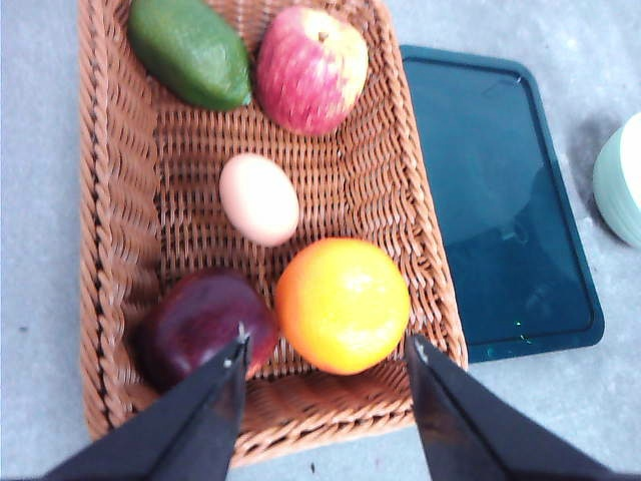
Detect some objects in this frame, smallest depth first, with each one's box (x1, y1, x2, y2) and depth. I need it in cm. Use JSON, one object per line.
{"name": "red apple", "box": [135, 270, 278, 391], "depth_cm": 21.5}
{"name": "orange fruit", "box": [275, 238, 411, 375], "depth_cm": 24.1}
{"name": "green avocado", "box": [128, 0, 251, 110], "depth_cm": 26.5}
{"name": "red apple", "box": [256, 6, 368, 135], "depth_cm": 27.1}
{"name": "brown wicker basket", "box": [79, 0, 467, 465], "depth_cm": 27.3}
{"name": "dark teal tray", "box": [402, 46, 604, 362], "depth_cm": 37.7}
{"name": "light green bowl", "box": [593, 113, 641, 248], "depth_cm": 40.5}

